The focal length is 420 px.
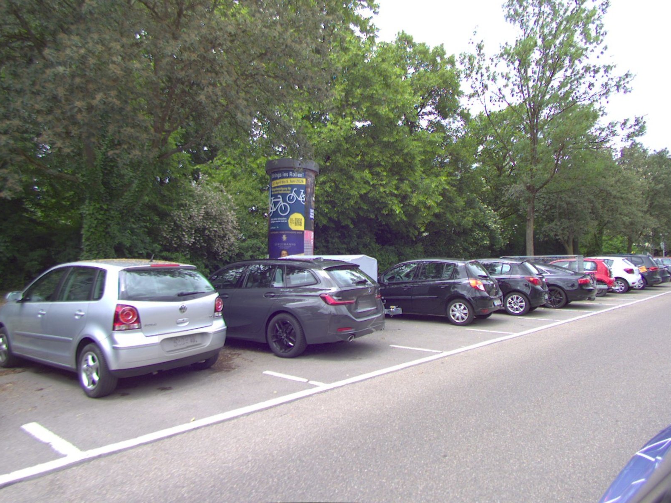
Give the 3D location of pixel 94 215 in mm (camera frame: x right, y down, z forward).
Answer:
(-5048, -734, 8492)

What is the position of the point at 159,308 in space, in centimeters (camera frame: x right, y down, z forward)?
(-194, 60, 449)

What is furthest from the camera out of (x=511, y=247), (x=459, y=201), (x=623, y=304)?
(x=511, y=247)

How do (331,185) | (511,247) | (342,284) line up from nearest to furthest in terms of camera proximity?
(342,284) → (331,185) → (511,247)

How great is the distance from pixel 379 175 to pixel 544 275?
9.79 m

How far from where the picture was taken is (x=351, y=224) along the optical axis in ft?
64.6

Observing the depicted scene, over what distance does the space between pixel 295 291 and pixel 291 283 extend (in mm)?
182

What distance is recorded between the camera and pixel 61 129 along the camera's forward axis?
6.76 metres

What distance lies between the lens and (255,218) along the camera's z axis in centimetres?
1820

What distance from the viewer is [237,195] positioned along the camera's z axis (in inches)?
712

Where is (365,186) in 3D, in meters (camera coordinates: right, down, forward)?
(1.32, -2.81, 18.87)

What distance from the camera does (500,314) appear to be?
11.0 m

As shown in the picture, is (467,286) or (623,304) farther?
(623,304)

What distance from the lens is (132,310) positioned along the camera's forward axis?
4.29m

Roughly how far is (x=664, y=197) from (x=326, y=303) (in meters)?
36.3

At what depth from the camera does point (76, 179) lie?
322 inches

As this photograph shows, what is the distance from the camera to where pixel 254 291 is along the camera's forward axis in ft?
21.4

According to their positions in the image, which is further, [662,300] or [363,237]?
[363,237]

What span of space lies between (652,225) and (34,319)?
38864mm

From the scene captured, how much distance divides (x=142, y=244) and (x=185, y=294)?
10.7 meters

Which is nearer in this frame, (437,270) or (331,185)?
(437,270)

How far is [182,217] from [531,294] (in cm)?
1149

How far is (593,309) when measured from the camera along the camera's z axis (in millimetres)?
11913
